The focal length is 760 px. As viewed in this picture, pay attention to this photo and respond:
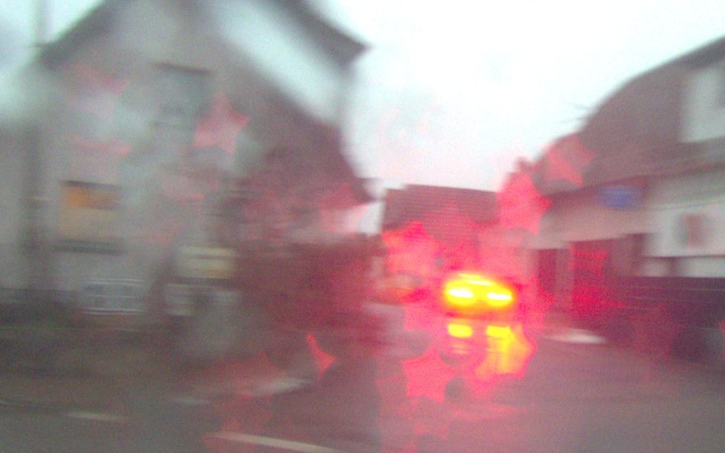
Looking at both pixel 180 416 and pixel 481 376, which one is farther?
pixel 180 416

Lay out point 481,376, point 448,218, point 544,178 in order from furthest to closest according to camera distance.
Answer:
point 448,218 > point 544,178 > point 481,376

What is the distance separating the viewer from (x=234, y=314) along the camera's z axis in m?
13.1

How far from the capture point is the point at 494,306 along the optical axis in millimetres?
22730

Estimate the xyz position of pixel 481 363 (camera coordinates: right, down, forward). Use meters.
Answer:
(2.00, 2.23, 12.42)

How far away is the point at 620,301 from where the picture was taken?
47.7ft

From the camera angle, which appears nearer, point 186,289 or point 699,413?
point 699,413

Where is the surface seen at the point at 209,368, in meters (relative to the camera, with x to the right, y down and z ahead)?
(-2.45, 2.26, 12.71)

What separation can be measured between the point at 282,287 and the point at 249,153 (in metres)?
2.33

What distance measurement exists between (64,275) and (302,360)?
21.6ft

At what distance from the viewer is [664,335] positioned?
1276 centimetres

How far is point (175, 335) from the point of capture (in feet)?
41.1

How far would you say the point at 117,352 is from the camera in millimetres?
12543

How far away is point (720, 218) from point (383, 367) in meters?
8.06

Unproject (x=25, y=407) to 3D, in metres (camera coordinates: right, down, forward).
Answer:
(-4.58, 2.46, 11.09)

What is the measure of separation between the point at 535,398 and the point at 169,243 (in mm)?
10404

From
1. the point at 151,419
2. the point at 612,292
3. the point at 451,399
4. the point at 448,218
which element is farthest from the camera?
the point at 448,218

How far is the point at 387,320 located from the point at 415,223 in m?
31.3

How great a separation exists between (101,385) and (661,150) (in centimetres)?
1533

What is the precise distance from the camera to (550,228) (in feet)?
87.1

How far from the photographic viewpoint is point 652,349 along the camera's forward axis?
13.1 meters

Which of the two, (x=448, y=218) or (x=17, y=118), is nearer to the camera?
(x=17, y=118)

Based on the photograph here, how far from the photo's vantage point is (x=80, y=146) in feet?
56.1
